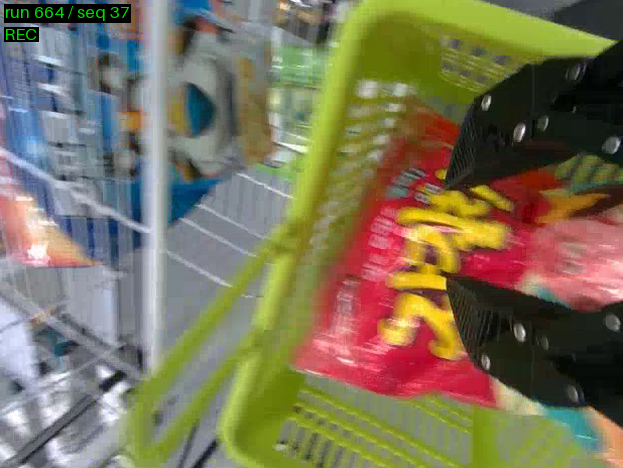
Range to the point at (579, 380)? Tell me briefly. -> Around 102 mm.
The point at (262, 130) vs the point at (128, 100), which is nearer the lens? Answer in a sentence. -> The point at (128, 100) is in front.
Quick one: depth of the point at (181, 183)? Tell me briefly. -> About 436 mm from the camera.
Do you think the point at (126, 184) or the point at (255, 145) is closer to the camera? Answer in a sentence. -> It's the point at (126, 184).
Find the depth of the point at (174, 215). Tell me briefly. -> 457 mm.
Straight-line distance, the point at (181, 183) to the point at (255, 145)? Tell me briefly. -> Approximately 103 mm.
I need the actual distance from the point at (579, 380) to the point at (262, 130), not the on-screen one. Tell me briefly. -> Around 439 mm.
